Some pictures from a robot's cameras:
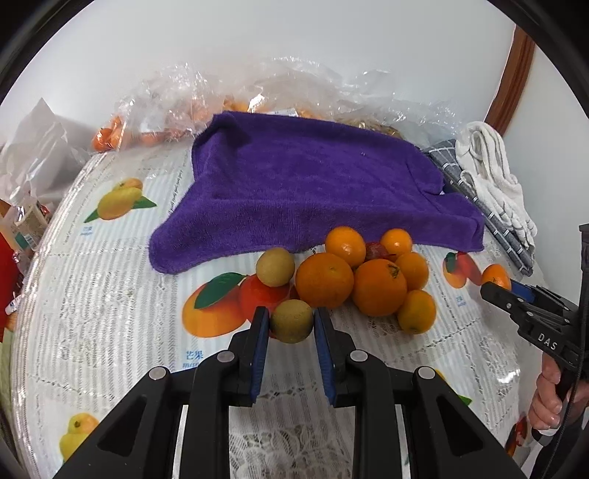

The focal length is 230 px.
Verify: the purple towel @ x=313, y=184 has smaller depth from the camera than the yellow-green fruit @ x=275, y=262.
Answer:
No
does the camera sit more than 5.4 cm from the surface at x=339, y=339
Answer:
Yes
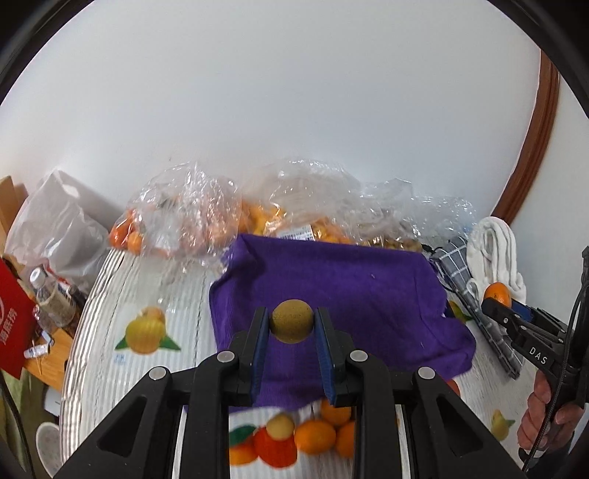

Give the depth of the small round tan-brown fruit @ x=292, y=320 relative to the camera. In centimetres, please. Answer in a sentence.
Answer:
The depth of the small round tan-brown fruit @ x=292, y=320 is 11.4 cm.
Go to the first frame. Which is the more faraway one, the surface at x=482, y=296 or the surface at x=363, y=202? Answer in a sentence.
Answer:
When the surface at x=482, y=296 and the surface at x=363, y=202 are compared by camera distance, the farther is the surface at x=363, y=202.
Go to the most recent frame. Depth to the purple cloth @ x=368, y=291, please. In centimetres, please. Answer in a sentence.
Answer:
From the lens, the purple cloth @ x=368, y=291 is about 33.0 cm away.
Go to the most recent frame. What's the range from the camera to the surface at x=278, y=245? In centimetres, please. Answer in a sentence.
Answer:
Looking through the camera, the surface at x=278, y=245 is about 32.9 cm away.
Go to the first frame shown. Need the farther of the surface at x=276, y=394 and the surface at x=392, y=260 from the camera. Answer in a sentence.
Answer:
Of the surface at x=276, y=394 and the surface at x=392, y=260, the camera is farther from the surface at x=392, y=260.
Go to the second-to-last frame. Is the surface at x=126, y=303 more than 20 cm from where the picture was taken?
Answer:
No
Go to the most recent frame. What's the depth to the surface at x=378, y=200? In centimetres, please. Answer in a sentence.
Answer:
The estimated depth of the surface at x=378, y=200 from the camera is 36.8 cm.
